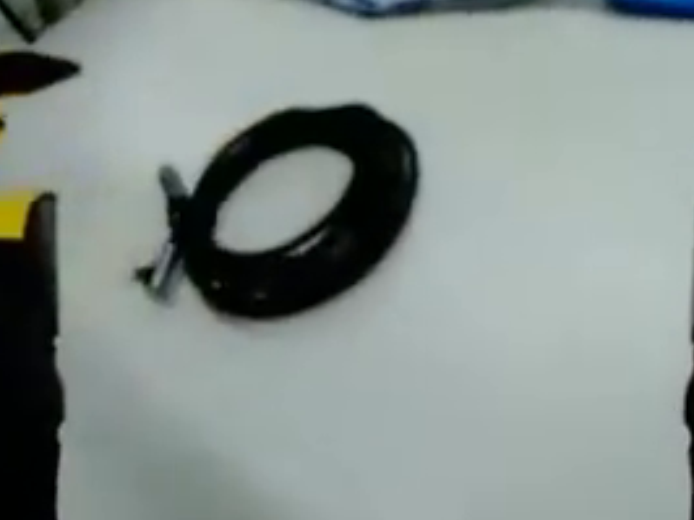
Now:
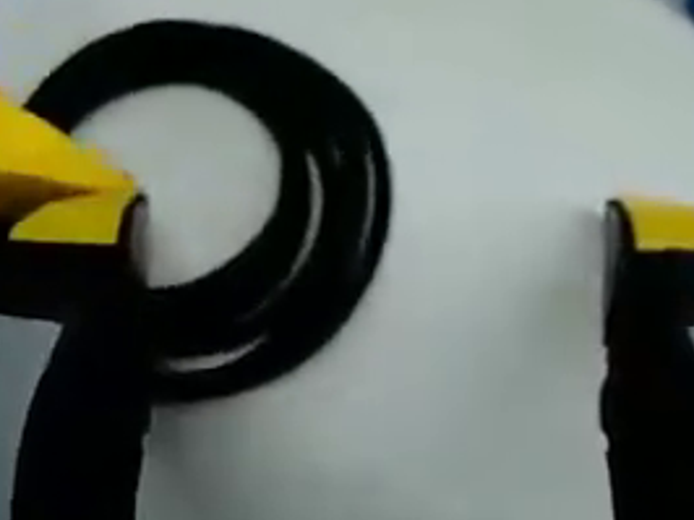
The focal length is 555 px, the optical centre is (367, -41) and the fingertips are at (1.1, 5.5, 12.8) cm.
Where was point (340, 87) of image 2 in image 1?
[381, 119]
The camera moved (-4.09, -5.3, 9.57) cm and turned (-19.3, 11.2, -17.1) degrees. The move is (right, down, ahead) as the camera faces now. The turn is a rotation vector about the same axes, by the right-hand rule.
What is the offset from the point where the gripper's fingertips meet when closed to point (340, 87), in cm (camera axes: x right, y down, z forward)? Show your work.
In image 1: (381, 119)
Lens distortion: small
Corrected for the turn = (381, 119) rotated by (19.3, -11.2, 17.1) degrees = (254, -88)
Parallax in y = -88 − 87 = -175 px
Pixels from centre = -88 − (-41) = -47 px
Depth = (focal length × move down − pixels from centre × move ahead) ÷ parallax = (555 × (-5.3) − (-47) × 9.57) ÷ (-175) = (-2941.5 − (-449.79)) ÷ (-175) = -2491.71 ÷ (-175) = 14.2 cm
Right of the camera = (x − centre x) × depth ÷ focal length = (340 − 367) × 14.2 ÷ 555 = -0.7 cm
Down from the camera = (y − centre y) × depth ÷ focal length = (87 − (-41)) × 14.2 ÷ 555 = 3.3 cm
Offset = (right, down, depth) − fingertips = (-0.7, 3.3, 14.2) − (1.1, 5.5, 12.8) = (-1.8, -2.2, 1.4) cm
Between the fingers? no
